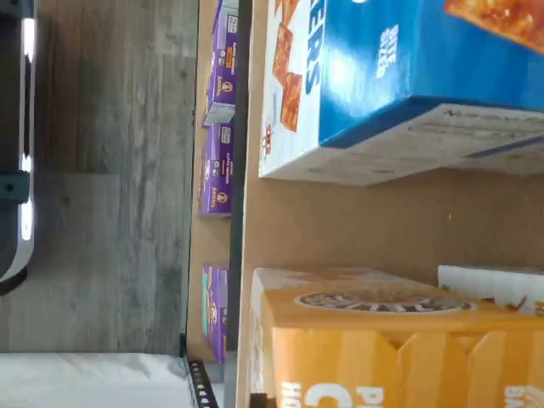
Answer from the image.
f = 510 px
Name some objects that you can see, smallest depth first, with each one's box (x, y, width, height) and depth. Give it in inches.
blue cracker box: [259, 0, 285, 185], 6.6 in
white box: [439, 265, 105, 52], 10.8 in
purple snack box: [198, 123, 36, 94], 30.8 in
purple snack box: [208, 267, 21, 96], 31.0 in
purple snack box: [203, 7, 35, 119], 31.2 in

